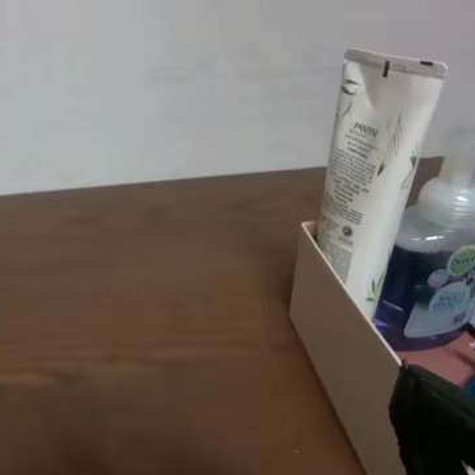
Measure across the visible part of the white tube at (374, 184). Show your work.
True span ≈ 5.2 cm
Opposite edges: (326, 176), (408, 190)
Span in the image = √((408 - 326)² + (190 - 176)²) = 83 px
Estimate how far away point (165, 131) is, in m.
0.587
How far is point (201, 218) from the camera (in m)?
0.526
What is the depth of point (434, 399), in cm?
7.6
